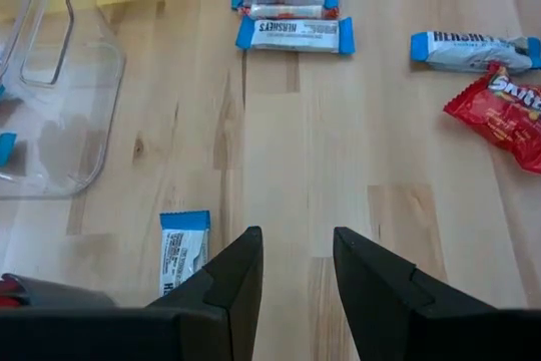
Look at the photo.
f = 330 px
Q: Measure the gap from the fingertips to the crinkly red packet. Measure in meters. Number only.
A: 0.203
